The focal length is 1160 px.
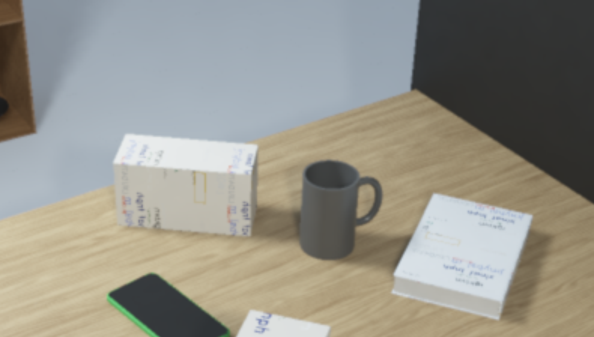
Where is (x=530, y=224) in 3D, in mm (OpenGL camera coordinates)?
(290, -70, -1441)

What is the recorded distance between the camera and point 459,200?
4.831 feet

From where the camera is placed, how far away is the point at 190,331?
1266 mm

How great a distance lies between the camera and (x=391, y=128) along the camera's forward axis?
65.95 inches

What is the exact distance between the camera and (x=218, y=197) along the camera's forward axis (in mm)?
1410

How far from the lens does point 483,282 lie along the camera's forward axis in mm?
1330

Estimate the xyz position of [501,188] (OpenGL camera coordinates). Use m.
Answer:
(0.273, -0.027, -1.549)

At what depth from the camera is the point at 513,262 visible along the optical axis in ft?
4.48

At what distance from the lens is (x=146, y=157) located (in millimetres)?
1411

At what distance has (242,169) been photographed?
1.40 metres

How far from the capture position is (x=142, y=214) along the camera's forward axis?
56.45 inches
